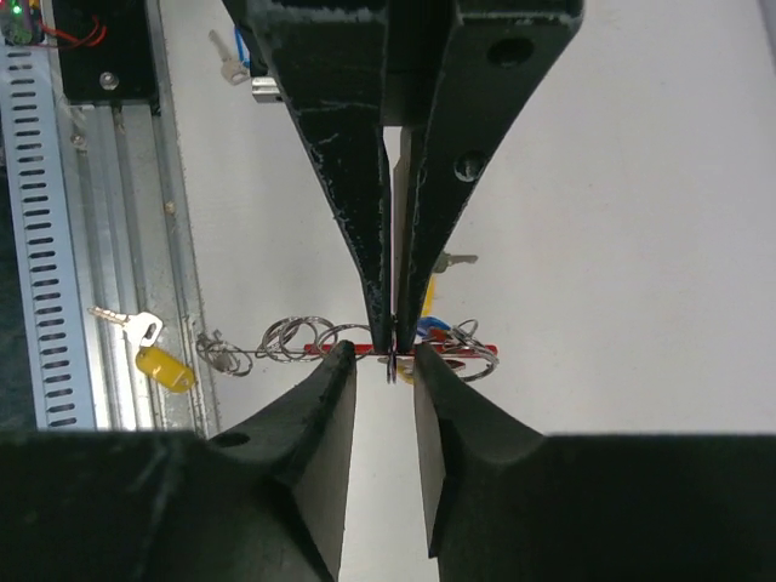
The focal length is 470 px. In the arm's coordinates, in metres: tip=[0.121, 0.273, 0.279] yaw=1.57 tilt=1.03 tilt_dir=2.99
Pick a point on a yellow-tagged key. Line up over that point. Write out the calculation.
Yellow-tagged key: at (154, 363)
Spot straight below the gripper: (379, 350)
Error right in the image ≈ -0.126 m
Error up in the image ≈ -0.009 m
Image right, in the arm's axes = (cos(yaw), sin(yaw)) = (cos(1.57), sin(1.57)) = (0.001, 1.000)
Image up, in the arm's axes = (-sin(yaw), cos(yaw)) = (-1.000, 0.001)
Move = error right × image right + error up × image up = -0.126 × (0.001, 1.000) + (-0.009) × (-1.000, 0.001) = (0.009, -0.126) m
Goal = tip + move = (0.121, 0.273) + (0.009, -0.126) = (0.130, 0.147) m
Length of the move = √(0.009² + (-0.126)²) = 0.126 m
Lined up before the move (within 0.02 m)? 0.126 ≥ 0.02, so no
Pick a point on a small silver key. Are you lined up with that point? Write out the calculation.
Small silver key: at (141, 327)
Spot straight below the gripper: (379, 350)
Error right in the image ≈ -0.138 m
Error up in the image ≈ 0.019 m
Image right, in the arm's axes = (cos(yaw), sin(yaw)) = (cos(1.57), sin(1.57)) = (0.001, 1.000)
Image up, in the arm's axes = (-sin(yaw), cos(yaw)) = (-1.000, 0.001)
Move = error right × image right + error up × image up = -0.138 × (0.001, 1.000) + 0.019 × (-1.000, 0.001) = (-0.019, -0.138) m
Goal = tip + move = (0.121, 0.273) + (-0.019, -0.138) = (0.102, 0.135) m
Length of the move = √((-0.019)² + (-0.138)²) = 0.139 m
Lined up (within 0.02 m)? 0.139 ≥ 0.02, so no
